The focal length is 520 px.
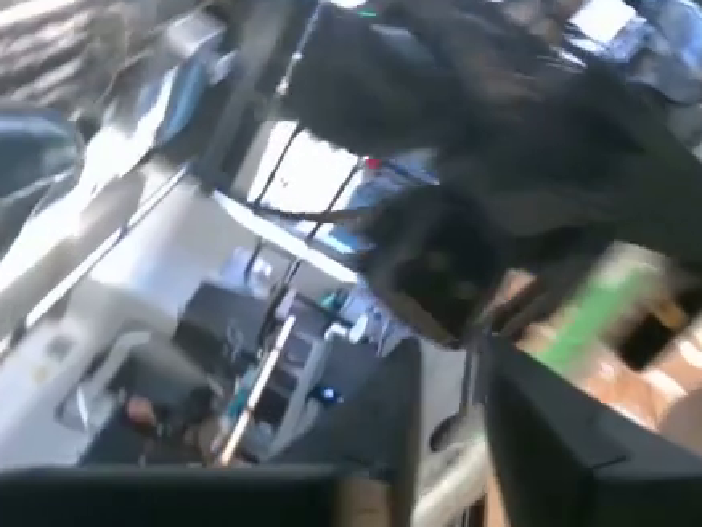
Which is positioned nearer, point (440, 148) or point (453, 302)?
point (440, 148)

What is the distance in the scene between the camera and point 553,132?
15.4cm

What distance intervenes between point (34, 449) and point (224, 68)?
3.441 metres

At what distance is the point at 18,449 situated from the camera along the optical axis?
12.481 ft

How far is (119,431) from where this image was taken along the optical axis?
12.858 ft

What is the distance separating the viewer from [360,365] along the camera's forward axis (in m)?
3.909

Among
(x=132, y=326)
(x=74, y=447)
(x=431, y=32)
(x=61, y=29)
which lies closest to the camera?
(x=431, y=32)

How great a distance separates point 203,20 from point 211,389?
3.182 m

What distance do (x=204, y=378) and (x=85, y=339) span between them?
3.178 feet

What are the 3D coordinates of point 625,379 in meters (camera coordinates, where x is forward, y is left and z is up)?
(0.477, -0.267, -0.113)

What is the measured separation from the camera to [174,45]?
4640mm

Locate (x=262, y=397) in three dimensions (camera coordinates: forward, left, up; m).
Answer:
(3.710, 0.599, -0.931)

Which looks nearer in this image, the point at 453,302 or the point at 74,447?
the point at 453,302

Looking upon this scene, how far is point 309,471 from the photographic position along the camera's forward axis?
1.40 inches

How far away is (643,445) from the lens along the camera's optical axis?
59 millimetres

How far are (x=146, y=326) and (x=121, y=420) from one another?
78.1 cm

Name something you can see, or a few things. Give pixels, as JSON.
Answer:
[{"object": "green toothbrush", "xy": [599, 307]}]

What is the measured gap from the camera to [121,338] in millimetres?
4339
